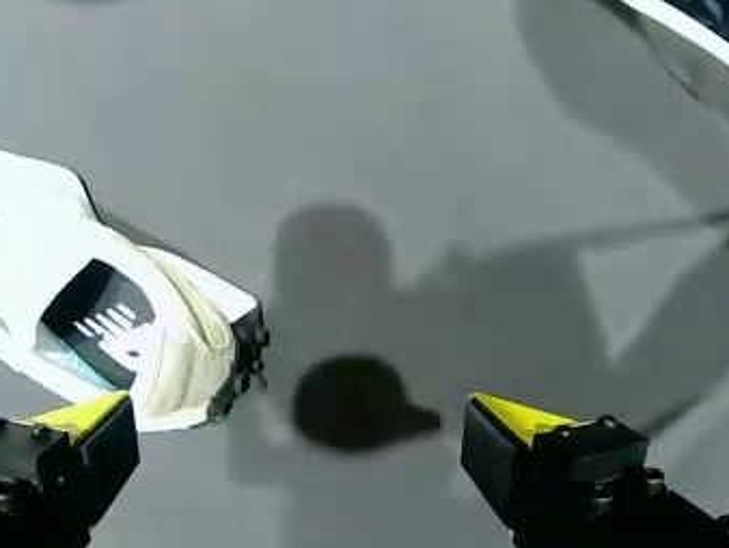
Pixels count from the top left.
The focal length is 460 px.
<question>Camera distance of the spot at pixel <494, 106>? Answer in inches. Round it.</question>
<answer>12 inches</answer>
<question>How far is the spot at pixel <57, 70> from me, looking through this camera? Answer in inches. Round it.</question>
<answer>11 inches</answer>
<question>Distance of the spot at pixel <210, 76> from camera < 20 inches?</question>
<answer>yes</answer>
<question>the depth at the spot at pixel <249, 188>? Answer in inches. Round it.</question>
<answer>11 inches</answer>
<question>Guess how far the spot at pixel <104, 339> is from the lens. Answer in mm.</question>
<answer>217 millimeters</answer>
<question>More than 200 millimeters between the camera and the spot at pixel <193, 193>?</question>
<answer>yes</answer>
